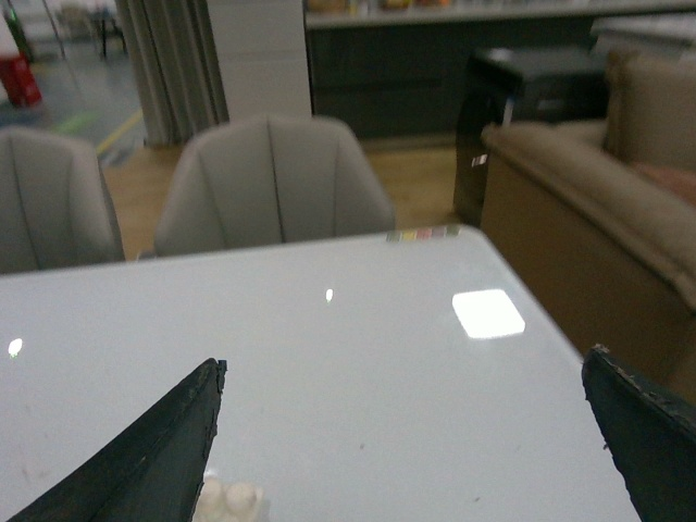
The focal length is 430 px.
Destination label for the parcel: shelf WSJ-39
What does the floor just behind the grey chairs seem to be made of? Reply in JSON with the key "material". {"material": "wood or a wood-look covering"}
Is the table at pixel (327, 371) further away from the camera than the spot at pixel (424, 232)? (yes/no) No.
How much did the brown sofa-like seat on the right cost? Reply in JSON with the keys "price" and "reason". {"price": null, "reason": "The photo can't show what it cost."}
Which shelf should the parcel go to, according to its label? Shelf WSJ-39
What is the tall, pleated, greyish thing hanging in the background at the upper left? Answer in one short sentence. It looks like a curtain.
